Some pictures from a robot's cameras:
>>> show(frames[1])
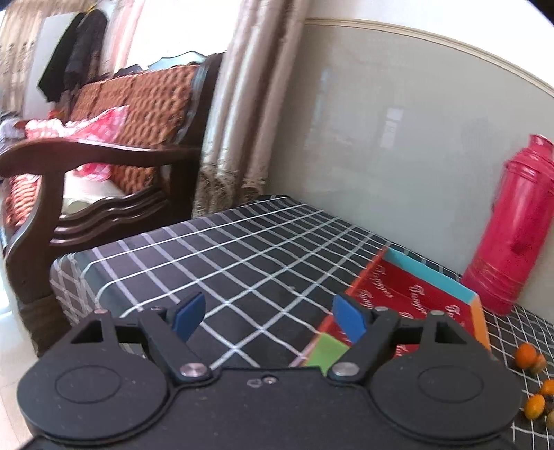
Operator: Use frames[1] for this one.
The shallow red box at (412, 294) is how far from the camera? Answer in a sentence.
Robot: Judging by eye, the shallow red box at (412, 294) is 331 millimeters from the camera.
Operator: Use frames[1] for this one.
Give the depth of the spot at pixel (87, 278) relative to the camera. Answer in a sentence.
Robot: Along the camera's viewing axis, the spot at pixel (87, 278) is 231 millimeters out.
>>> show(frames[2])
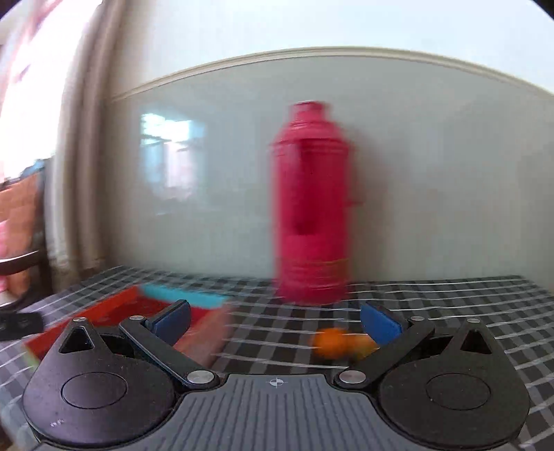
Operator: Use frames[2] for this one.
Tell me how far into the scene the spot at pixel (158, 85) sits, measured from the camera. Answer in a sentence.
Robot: The spot at pixel (158, 85) is at a depth of 592 millimeters.
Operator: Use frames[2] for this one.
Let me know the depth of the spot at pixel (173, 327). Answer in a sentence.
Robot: The spot at pixel (173, 327) lies at roughly 103 millimeters from the camera.
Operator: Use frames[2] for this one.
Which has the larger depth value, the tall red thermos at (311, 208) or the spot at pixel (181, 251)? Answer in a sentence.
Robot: Of the tall red thermos at (311, 208) and the spot at pixel (181, 251), the one farther from the camera is the spot at pixel (181, 251).
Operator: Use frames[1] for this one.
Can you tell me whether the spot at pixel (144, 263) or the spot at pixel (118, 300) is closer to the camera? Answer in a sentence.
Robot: Of the spot at pixel (144, 263) and the spot at pixel (118, 300), the one in front from the camera's view is the spot at pixel (118, 300).
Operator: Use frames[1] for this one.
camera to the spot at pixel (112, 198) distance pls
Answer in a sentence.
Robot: Seen from the camera, the spot at pixel (112, 198) lies at a depth of 599 millimeters.
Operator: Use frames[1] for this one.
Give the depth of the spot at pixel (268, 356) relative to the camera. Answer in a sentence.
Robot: The camera is separated from the spot at pixel (268, 356) by 204 millimeters.
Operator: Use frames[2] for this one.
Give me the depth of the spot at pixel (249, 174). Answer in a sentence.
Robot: The distance between the lens and the spot at pixel (249, 174) is 575 millimeters.
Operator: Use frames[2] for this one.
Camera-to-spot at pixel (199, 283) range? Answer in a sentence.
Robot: The camera sees the spot at pixel (199, 283) at a depth of 555 millimeters.
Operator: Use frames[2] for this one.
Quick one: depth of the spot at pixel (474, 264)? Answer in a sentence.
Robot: Seen from the camera, the spot at pixel (474, 264) lies at a depth of 489 millimeters.
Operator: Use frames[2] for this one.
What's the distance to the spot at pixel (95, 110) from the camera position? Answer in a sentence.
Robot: The estimated depth of the spot at pixel (95, 110) from the camera is 571 millimeters.
